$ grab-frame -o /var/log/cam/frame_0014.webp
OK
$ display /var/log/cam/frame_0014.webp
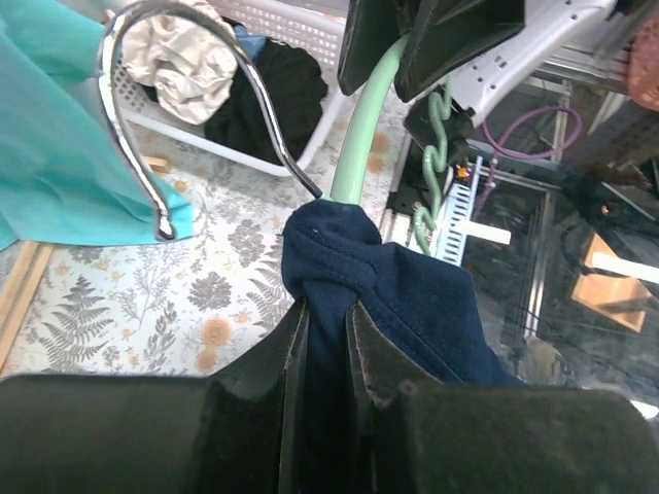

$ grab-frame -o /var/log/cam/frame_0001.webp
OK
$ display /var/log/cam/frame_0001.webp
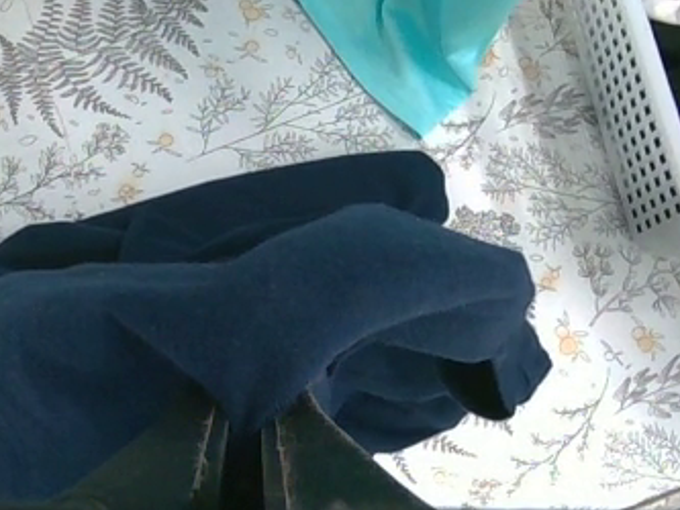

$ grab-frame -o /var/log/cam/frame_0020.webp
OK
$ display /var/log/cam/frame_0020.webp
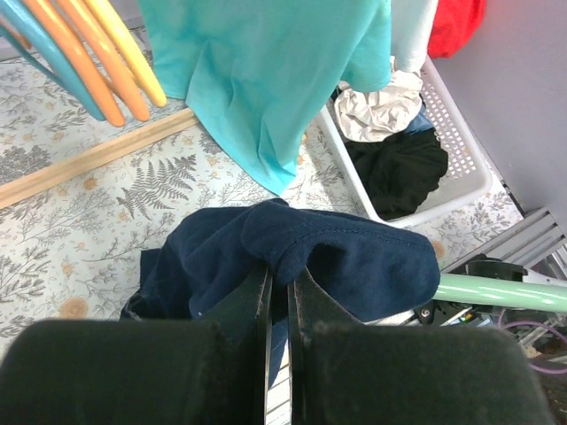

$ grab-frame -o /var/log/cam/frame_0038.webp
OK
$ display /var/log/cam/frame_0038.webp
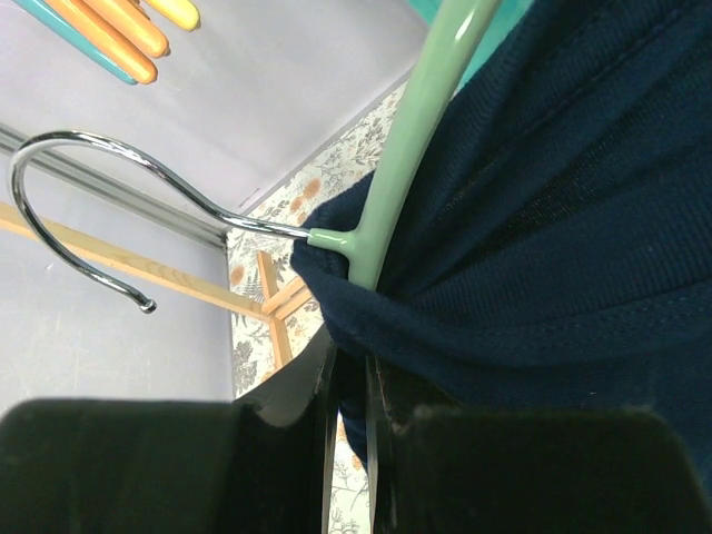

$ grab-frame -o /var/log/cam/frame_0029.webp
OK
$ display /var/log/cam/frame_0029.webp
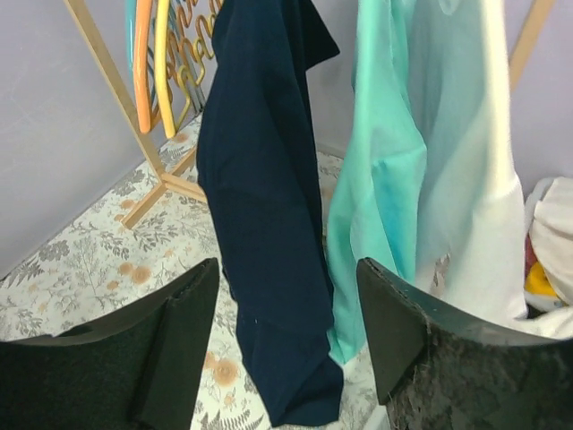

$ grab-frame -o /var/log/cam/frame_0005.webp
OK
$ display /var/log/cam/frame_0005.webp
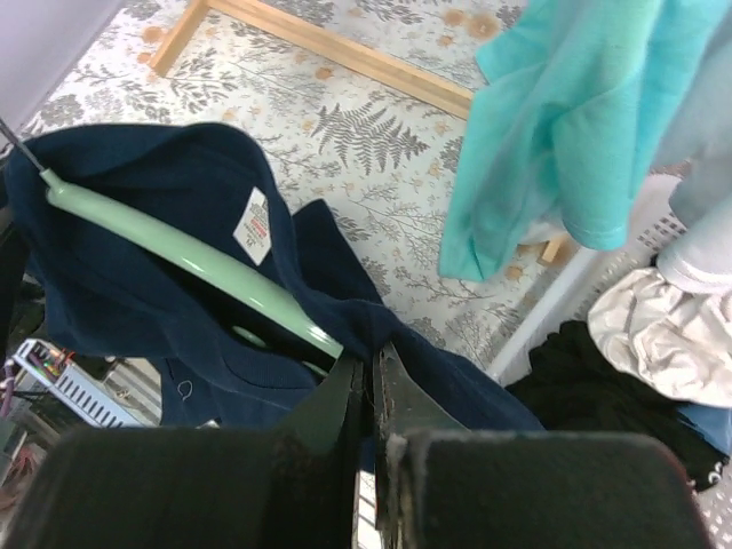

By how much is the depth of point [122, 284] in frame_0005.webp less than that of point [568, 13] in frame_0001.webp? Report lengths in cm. 37.4 centimeters
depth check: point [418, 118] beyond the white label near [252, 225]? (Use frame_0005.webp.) Yes
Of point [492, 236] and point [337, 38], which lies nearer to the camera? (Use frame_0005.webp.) Point [492, 236]
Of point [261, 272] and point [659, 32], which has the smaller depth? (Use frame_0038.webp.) Point [659, 32]
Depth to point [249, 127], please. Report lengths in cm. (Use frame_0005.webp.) 61.8 centimeters
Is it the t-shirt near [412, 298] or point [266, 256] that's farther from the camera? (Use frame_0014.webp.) Point [266, 256]
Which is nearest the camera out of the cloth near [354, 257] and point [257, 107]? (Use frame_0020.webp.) The cloth near [354, 257]
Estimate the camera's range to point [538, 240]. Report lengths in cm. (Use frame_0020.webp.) 73.9 centimeters
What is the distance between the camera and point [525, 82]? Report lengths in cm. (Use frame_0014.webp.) 77.2 centimeters
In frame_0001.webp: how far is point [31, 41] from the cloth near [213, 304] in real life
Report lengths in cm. 41.9 centimeters
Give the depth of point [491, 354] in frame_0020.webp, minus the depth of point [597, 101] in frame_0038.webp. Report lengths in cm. -5.3 centimeters
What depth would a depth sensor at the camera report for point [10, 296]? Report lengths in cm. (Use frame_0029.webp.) 68.0 centimeters
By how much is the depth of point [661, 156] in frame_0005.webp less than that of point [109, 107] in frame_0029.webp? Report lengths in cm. 55.8 centimeters
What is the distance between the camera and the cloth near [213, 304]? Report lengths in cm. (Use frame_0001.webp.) 12.4 centimeters
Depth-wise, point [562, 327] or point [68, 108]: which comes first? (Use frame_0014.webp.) Point [68, 108]
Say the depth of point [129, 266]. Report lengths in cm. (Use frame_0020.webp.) 56.5 centimeters
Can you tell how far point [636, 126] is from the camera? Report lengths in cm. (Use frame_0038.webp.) 8.8 centimeters
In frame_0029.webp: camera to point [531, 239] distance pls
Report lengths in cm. 53.9 centimeters
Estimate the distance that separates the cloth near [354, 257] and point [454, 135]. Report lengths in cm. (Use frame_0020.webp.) 62.6 centimeters
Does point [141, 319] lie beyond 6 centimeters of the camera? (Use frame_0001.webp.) Yes
